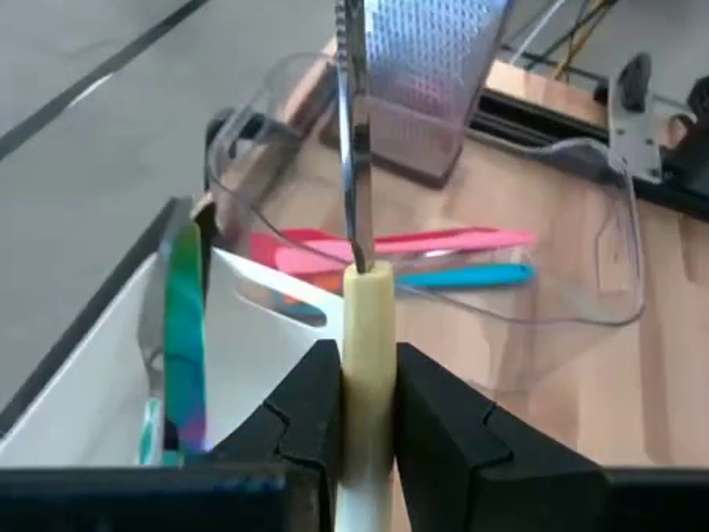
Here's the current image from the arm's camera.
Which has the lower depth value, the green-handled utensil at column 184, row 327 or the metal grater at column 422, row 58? The green-handled utensil.
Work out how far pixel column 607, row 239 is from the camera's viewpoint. 46.8 centimetres.
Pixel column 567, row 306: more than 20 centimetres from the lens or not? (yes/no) Yes.
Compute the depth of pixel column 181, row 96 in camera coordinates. 181.7 centimetres.
